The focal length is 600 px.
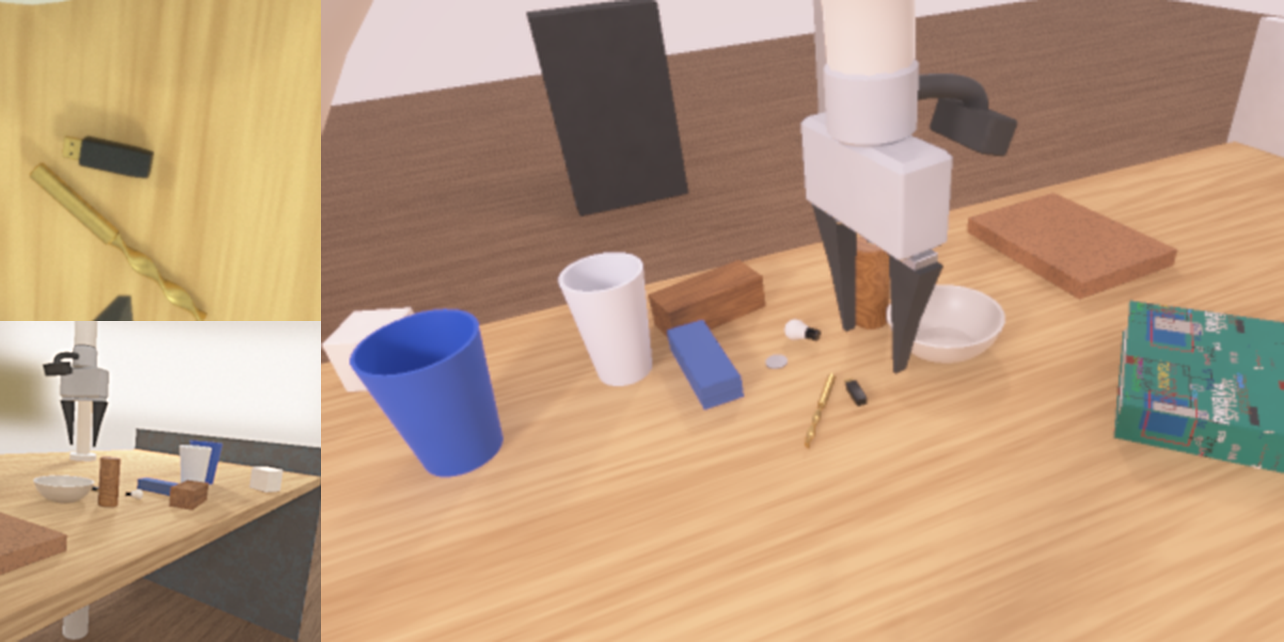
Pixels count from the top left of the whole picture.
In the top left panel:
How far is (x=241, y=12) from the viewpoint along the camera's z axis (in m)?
0.210

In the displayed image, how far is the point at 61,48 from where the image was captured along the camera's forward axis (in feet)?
0.733

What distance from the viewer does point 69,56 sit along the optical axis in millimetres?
224

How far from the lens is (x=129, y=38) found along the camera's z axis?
0.717ft

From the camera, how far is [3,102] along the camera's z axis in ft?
0.761

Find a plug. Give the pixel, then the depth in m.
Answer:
[110, 156], 0.221 m
